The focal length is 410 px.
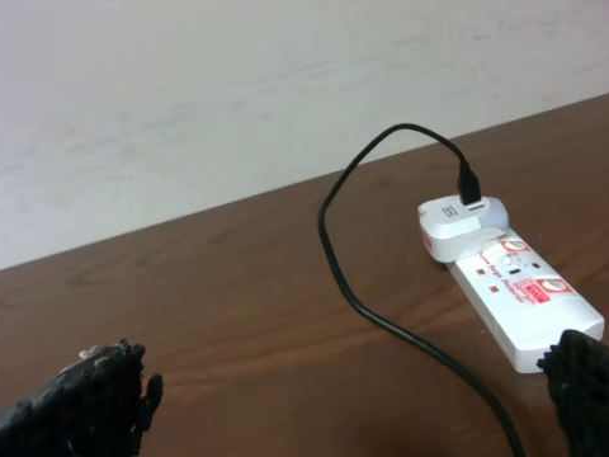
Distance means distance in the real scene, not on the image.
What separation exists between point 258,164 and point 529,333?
44.6 centimetres

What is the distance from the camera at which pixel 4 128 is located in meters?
0.567

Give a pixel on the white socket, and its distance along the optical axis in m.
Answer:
[523,295], 0.275 m

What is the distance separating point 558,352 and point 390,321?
0.253 meters

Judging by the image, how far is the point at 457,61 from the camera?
1.814 feet

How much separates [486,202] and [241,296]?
25.0 centimetres

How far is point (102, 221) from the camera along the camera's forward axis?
0.637m

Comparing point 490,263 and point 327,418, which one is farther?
point 490,263

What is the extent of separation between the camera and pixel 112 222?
2.097ft

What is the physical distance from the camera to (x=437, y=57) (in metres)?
0.550

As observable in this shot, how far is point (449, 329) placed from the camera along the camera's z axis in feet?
0.999

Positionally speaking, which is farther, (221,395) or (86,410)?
(221,395)

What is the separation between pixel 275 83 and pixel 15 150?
14.28 inches

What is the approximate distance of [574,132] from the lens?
0.511m

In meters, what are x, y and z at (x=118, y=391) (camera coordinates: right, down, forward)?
(-0.039, 0.035, 0.091)

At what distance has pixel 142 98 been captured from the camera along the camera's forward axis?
0.557 meters

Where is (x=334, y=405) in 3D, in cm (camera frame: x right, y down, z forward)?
(2.1, 12.1, 28.2)
